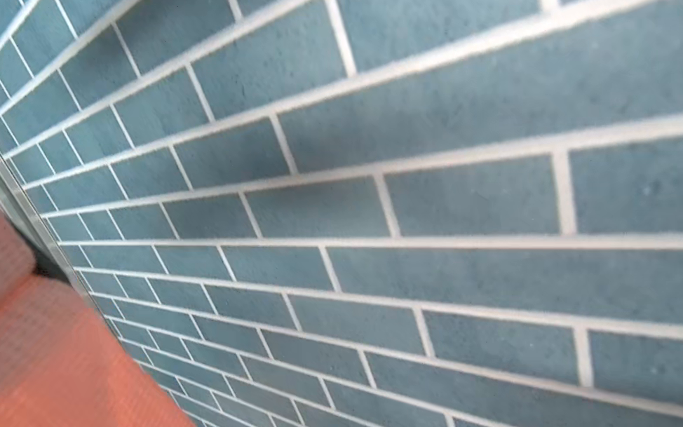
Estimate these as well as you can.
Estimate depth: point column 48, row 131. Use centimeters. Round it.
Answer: 51 centimeters
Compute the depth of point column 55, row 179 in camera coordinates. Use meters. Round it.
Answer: 0.56 meters
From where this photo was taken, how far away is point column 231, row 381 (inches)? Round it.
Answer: 20 inches
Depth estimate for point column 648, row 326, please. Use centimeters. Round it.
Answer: 20 centimeters
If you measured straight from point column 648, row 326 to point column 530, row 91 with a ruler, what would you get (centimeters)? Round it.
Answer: 11 centimeters
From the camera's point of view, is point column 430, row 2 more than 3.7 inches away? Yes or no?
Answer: Yes
